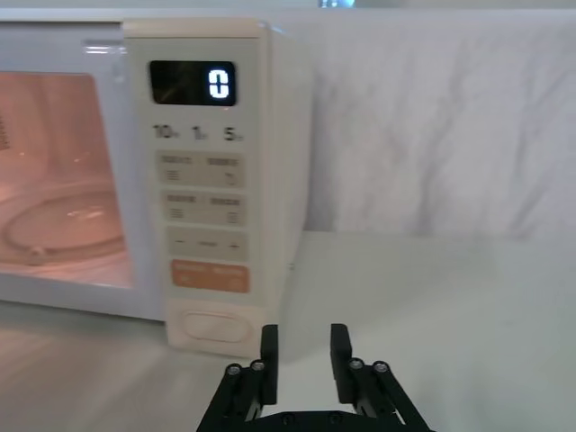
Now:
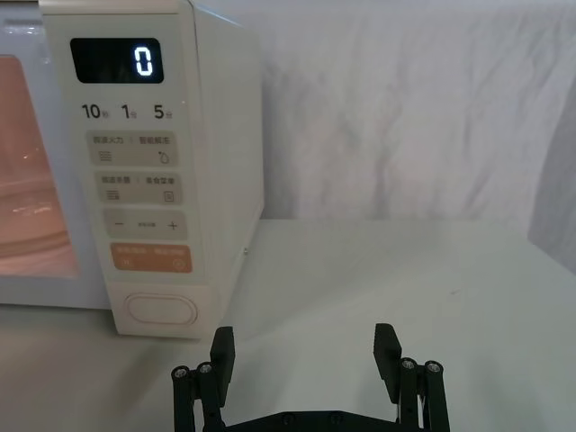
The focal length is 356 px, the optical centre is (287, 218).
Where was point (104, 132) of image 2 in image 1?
[174, 152]
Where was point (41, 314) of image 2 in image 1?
[95, 320]
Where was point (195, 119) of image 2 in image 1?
[265, 142]
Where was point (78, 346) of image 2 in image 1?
[131, 356]
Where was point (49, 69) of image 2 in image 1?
[126, 90]
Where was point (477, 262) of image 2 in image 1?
[533, 289]
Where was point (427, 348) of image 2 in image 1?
[485, 384]
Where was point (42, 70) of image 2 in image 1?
[119, 91]
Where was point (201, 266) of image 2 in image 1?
[258, 288]
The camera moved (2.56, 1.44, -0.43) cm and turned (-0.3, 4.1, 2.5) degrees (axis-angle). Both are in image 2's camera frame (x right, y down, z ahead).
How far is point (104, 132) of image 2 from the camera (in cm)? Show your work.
In image 1: (174, 152)
Lens distortion: small
With the camera's turn undone = (174, 152) rotated by (0.3, -4.1, -2.5) degrees = (142, 154)
Disparity in x = 142 - 104 = 38 px
Pixels from centre = 142 - 287 = -145 px
Depth = (focal length * move right - pixels from centre * move ahead) / disparity = (356 * 2.56 - (-145) * (-0.43)) / 38 = (911.36 - 62.35) / 38 = 849.01 / 38 = 22.3 cm
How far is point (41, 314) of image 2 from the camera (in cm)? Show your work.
In image 1: (95, 320)
Lens distortion: small
With the camera's turn undone = (95, 320) rotated by (0.3, -4.1, -2.5) degrees = (66, 331)
Disparity in x = 66 - 41 = 25 px
Pixels from centre = 66 - 287 = -221 px
Depth = (focal length * move right - pixels from centre * move ahead) / disparity = (356 * 2.56 - (-221) * (-0.43)) / 25 = (911.36 - 95.03) / 25 = 816.33 / 25 = 32.7 cm
